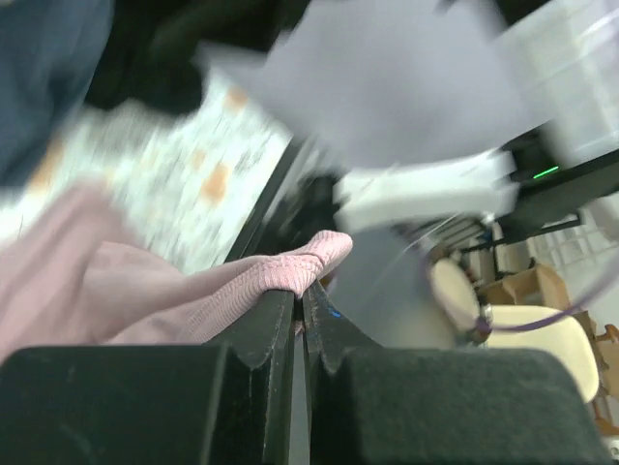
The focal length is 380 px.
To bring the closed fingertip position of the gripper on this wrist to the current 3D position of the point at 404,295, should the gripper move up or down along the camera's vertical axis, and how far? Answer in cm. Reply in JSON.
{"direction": "down", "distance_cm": 9.9}

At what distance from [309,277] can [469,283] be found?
0.87 metres

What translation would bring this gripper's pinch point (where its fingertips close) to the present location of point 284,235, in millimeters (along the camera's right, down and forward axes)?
(-23, -18, 392)

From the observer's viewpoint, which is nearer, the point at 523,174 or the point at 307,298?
the point at 307,298

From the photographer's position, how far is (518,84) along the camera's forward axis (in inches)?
24.34

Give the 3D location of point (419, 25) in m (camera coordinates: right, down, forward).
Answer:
(0.182, -0.325, 0.581)

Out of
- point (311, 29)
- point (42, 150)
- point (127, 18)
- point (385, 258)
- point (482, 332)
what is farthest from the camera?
point (482, 332)

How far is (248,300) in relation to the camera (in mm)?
121

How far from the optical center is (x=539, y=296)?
7.475 feet

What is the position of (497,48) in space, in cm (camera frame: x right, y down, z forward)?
(30.5, -29.1, 58.5)

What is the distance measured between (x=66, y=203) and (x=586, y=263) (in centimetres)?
292.5

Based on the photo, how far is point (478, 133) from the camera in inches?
27.16

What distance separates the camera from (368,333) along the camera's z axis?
85 millimetres

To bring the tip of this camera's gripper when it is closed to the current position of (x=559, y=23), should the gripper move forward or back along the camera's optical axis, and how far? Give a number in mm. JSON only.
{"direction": "forward", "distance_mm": 133}

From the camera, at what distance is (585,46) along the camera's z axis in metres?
0.30

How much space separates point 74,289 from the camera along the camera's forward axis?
15.13 inches

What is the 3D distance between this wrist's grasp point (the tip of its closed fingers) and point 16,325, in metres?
0.33

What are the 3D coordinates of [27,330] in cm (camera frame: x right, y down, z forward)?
(-25.3, 8.7, 34.5)

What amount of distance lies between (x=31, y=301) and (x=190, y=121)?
35.8cm

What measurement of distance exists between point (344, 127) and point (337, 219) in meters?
0.33

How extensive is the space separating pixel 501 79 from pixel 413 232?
338mm

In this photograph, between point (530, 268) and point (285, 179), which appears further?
point (530, 268)

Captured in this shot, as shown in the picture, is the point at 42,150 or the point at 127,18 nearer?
the point at 42,150

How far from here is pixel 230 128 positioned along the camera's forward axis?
655 mm

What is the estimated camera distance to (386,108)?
694 mm

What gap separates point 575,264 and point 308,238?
269.0 centimetres

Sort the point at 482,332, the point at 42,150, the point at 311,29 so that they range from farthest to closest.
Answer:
1. the point at 482,332
2. the point at 311,29
3. the point at 42,150
